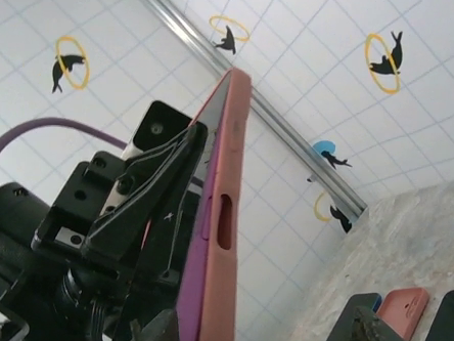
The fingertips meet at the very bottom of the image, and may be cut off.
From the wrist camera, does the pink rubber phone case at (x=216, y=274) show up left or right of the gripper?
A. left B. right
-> A
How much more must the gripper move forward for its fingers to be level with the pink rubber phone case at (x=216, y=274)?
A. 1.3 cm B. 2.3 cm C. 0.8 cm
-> B
